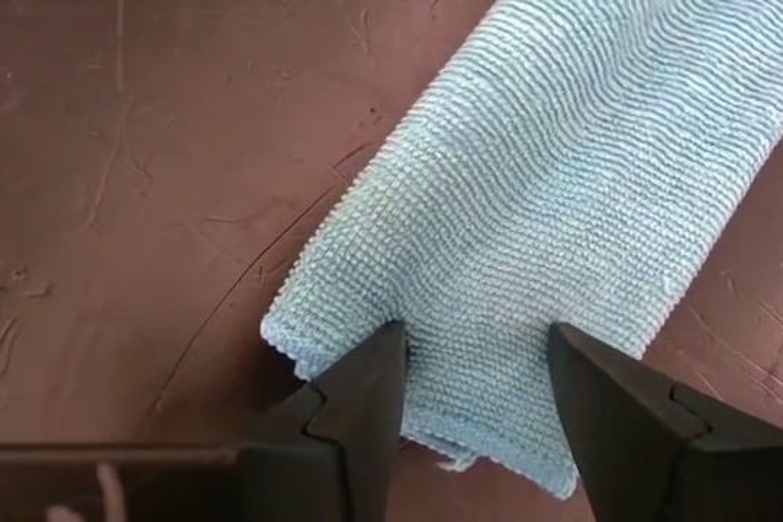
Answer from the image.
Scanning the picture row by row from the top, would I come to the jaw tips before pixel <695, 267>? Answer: no
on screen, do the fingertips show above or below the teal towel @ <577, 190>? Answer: below
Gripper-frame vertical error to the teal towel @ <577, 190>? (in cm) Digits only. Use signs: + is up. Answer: 3.4
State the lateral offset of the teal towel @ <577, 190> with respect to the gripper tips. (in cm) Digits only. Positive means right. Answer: 2.4
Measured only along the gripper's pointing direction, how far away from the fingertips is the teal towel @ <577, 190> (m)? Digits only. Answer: 0.016
